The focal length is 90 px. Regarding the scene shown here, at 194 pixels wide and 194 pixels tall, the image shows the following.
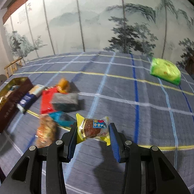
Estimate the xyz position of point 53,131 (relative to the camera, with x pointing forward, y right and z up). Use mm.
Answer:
(160, -87, -69)

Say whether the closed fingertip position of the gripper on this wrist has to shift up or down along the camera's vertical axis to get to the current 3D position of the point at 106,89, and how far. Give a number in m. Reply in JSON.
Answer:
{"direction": "up", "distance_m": 0.064}

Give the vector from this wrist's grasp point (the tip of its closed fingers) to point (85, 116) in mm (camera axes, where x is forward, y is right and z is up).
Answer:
(71, -20, -2)

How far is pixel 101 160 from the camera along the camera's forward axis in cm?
13.0

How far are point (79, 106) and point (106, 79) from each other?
0.438 feet

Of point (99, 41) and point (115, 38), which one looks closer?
point (115, 38)

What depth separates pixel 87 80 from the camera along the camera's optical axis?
0.989ft

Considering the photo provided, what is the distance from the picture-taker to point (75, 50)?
1.088 metres

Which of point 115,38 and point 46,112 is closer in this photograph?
point 46,112

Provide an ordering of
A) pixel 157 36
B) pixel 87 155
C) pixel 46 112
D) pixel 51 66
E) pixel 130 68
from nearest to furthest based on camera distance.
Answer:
pixel 87 155, pixel 46 112, pixel 130 68, pixel 51 66, pixel 157 36

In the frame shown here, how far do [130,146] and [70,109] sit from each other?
16.5 centimetres

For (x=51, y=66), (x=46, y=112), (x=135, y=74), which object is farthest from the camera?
(x=51, y=66)

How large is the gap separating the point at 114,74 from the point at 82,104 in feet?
0.549

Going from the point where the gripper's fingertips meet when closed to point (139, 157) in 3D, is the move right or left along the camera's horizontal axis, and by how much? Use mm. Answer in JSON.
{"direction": "right", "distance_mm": 37}

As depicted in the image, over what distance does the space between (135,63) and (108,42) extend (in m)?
0.690

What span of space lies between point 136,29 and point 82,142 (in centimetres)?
106.3

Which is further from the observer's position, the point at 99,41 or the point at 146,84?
the point at 99,41

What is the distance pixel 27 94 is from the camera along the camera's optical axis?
0.258m

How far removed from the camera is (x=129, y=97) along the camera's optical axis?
0.232 metres

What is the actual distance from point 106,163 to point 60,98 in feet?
0.541

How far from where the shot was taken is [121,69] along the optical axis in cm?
34.4

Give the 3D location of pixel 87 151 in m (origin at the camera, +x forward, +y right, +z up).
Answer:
(0.142, -0.016, -0.097)

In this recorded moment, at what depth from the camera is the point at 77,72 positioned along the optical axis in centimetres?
35.3

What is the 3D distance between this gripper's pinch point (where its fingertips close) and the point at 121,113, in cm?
9.2

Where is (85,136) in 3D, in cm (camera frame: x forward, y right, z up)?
(9.7, -1.2, -4.4)

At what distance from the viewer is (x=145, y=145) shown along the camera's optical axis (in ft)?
0.457

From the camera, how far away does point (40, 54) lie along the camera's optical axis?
1281mm
